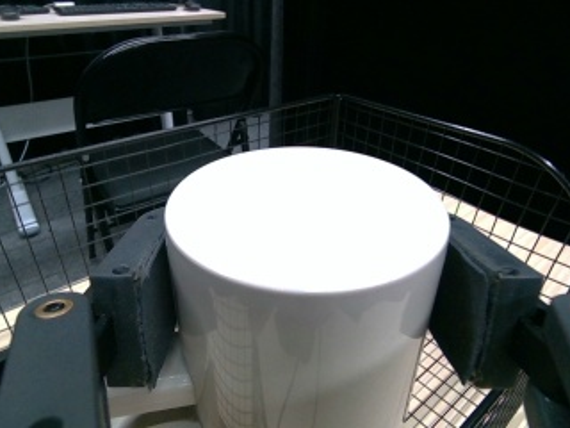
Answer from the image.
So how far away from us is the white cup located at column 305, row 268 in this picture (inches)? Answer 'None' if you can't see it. 2 in
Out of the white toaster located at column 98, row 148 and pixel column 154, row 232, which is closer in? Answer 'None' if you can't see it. None
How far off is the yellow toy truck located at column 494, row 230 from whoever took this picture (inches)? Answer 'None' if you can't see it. None
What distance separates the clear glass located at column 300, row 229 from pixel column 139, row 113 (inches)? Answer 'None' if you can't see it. None
